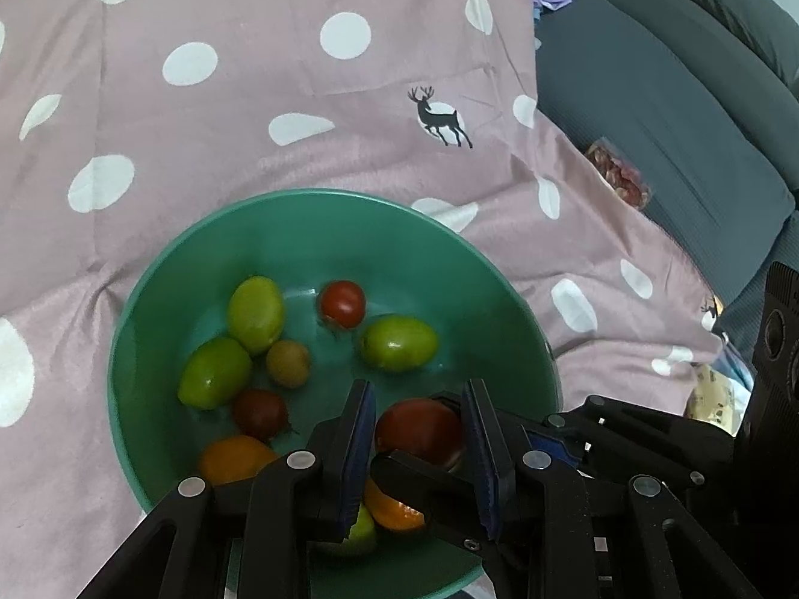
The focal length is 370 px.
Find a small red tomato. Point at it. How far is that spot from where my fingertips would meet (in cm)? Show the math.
Where the fingertips would meet: at (419, 390), depth ~ 13.1 cm
Small red tomato: at (340, 299), depth ~ 22.6 cm
Forward = object depth - fingertip depth = 22.6 - 13.1 = 9.5 cm
Right of the fingertips ~ -4.9 cm
Down from the fingertips ~ -3.1 cm
Distance = sqrt(forward**2 + right**2 + down**2) = sqrt(9.5**2 + (-4.9)**2 + (-3.1)**2) = 11.1 cm
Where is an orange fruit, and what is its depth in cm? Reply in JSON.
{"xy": [230, 460], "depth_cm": 13.7}
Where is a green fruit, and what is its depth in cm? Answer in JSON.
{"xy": [217, 370], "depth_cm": 16.8}
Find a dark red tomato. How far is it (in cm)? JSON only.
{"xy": [421, 427], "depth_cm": 11.0}
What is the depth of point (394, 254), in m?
0.23
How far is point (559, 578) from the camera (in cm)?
4.5
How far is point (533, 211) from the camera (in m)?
0.42
